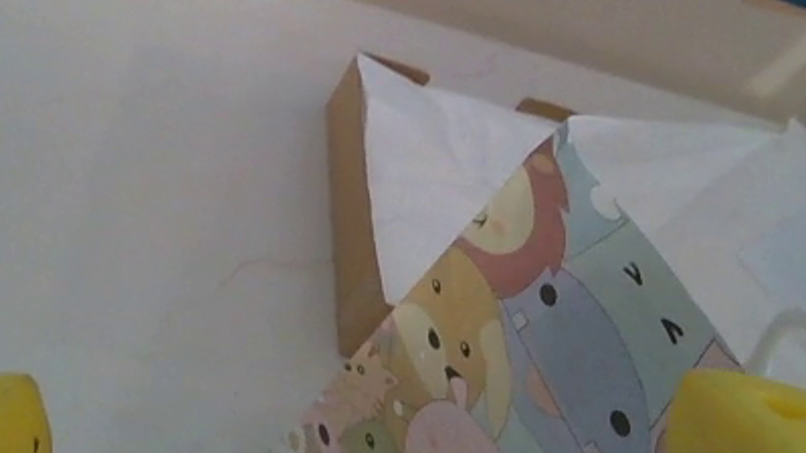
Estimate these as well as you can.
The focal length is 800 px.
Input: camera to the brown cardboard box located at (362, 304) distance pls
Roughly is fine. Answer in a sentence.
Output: The brown cardboard box located at (362, 304) lies at roughly 440mm from the camera.
